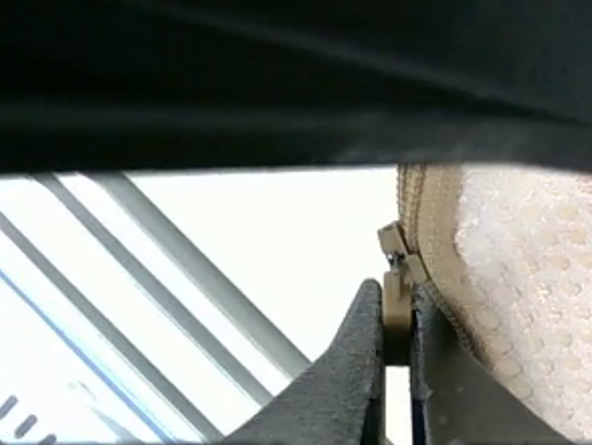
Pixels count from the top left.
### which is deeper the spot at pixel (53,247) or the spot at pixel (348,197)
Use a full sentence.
Between the spot at pixel (348,197) and the spot at pixel (53,247), the one that lies farther from the camera is the spot at pixel (53,247).

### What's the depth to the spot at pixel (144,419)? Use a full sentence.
The z-distance from the camera to the spot at pixel (144,419) is 32.4 cm.

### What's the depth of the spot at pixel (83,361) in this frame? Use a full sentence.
In this image, the depth of the spot at pixel (83,361) is roughly 32.6 cm.

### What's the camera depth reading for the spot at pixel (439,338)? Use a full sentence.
The scene depth at the spot at pixel (439,338) is 11.3 cm.

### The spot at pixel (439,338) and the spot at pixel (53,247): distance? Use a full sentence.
In the real scene, the spot at pixel (439,338) and the spot at pixel (53,247) are separated by 22.8 cm, point to point.

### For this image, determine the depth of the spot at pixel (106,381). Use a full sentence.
As far as I can tell, the spot at pixel (106,381) is 32.5 cm from the camera.

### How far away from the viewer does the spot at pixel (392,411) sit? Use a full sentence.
From the viewpoint of this photo, the spot at pixel (392,411) is 8.8 cm away.

